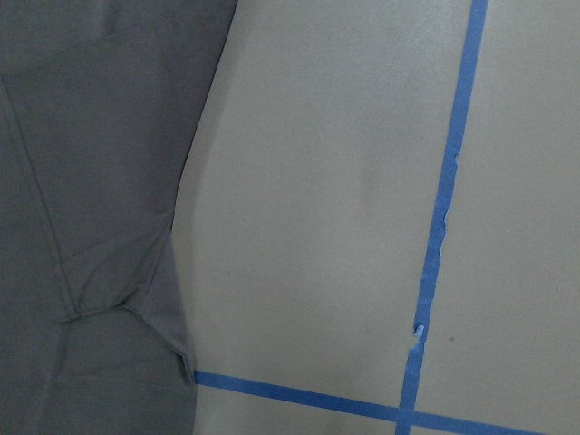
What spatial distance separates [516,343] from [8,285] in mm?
348

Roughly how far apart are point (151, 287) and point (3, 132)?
0.152 meters

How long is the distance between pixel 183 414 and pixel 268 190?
0.541 ft

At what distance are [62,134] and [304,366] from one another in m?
0.231

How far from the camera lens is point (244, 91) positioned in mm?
282

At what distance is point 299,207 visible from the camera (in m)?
0.281

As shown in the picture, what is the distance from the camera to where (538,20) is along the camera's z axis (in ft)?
0.874

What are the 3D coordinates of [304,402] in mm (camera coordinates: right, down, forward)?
(9, 126, 283)

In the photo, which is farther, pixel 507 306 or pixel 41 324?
pixel 41 324

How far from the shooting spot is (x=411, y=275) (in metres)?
0.276

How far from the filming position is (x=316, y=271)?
281 mm

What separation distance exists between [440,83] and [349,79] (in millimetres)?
59

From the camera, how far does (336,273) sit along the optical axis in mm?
280

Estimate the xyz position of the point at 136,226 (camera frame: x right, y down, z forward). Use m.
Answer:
(-0.106, 0.007, 0.287)

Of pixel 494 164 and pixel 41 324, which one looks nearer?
pixel 494 164

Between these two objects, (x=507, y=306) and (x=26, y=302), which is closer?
(x=507, y=306)

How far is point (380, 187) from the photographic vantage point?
277mm

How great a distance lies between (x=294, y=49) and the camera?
0.916 ft

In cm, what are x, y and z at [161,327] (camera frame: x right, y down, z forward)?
(-8.9, 7.6, 28.7)

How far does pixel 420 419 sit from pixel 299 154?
0.634 feet

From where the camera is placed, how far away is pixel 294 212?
0.282 metres
